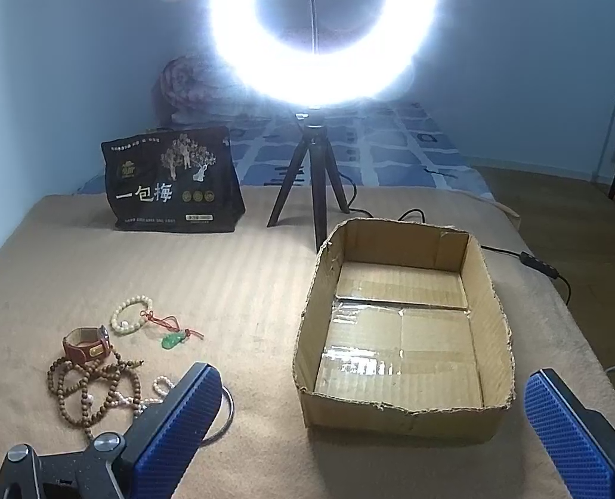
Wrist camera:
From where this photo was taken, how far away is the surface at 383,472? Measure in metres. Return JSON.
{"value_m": 0.248}
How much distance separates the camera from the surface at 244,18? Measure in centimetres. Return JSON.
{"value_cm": 40.6}
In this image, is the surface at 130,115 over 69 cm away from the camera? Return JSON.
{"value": true}
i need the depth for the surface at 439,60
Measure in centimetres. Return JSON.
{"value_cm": 149.4}
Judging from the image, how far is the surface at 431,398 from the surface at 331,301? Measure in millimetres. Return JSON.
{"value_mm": 158}
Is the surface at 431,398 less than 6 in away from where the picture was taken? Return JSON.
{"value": false}
